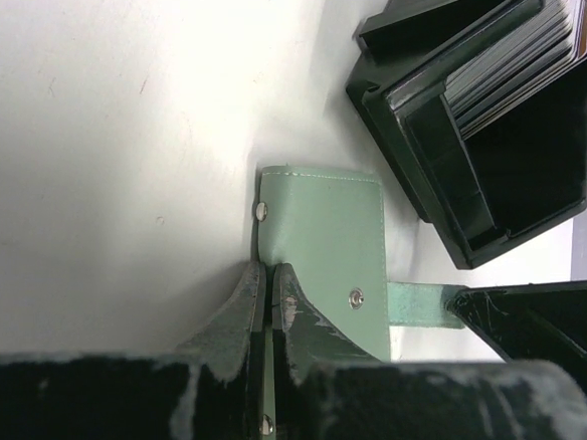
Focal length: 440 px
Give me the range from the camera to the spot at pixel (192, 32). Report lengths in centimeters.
13.1 cm
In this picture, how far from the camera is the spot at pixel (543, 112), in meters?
0.253 m
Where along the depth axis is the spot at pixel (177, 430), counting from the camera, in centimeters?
3.0 cm
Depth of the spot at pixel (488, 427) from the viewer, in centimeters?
3.1 cm
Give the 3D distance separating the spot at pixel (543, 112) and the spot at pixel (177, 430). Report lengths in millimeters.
280 mm
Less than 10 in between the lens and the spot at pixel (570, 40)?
yes
